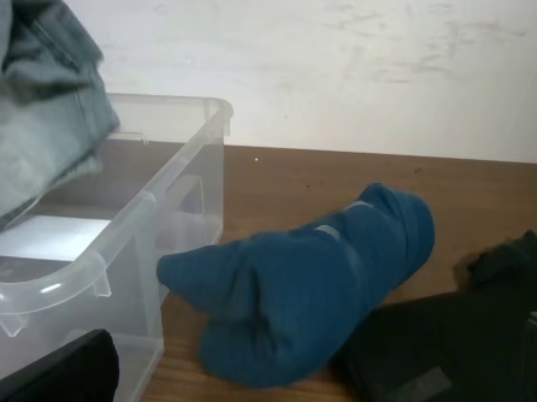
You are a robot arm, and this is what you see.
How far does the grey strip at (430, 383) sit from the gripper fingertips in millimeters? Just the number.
153
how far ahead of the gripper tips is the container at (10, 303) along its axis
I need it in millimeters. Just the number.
49
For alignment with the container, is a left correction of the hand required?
yes
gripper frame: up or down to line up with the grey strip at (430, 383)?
down
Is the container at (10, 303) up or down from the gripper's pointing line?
down
